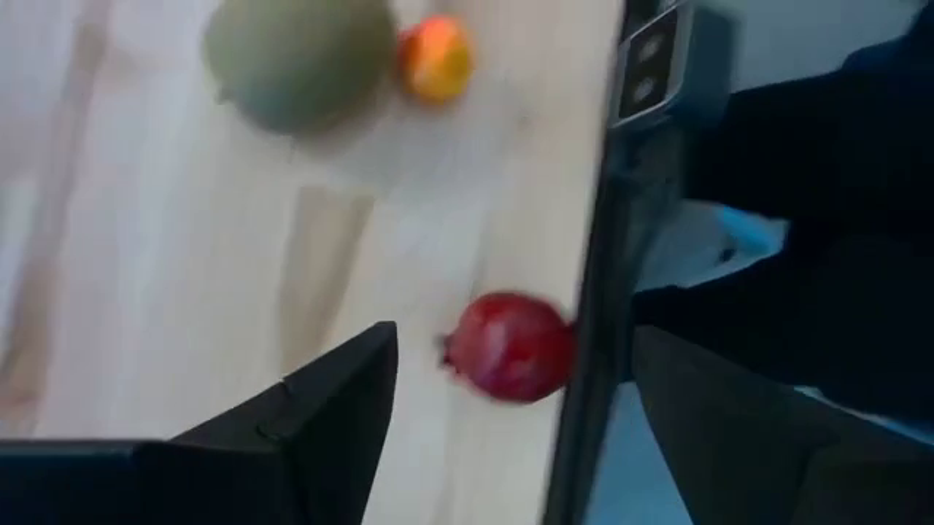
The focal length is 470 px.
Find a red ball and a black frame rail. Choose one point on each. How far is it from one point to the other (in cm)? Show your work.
Red ball: pixel (510, 347), depth: about 17.6 cm
Black frame rail: pixel (601, 292), depth: about 23.1 cm
Offset in the image plane: about 5.3 cm
Depth offset = 23.1 - 17.6 = 5.5 cm
Distance = sqrt(offset in the image plane^2 + depth offset^2) = sqrt(5.3^2 + 5.5^2) = 7.6 cm
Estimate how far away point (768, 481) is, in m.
0.06
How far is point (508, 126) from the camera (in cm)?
22.2
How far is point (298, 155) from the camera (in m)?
0.20
